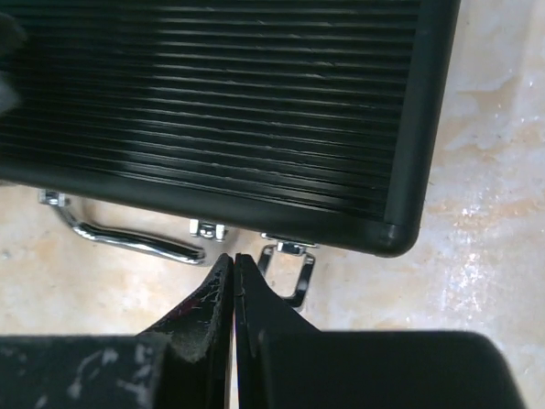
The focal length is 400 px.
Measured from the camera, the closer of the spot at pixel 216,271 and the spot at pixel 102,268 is the spot at pixel 216,271.
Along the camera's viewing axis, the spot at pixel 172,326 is 79 millimeters out.
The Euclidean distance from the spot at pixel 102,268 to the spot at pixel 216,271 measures 173 millimeters.
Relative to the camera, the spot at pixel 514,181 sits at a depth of 200 millimeters.
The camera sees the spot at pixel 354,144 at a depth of 157 millimeters.
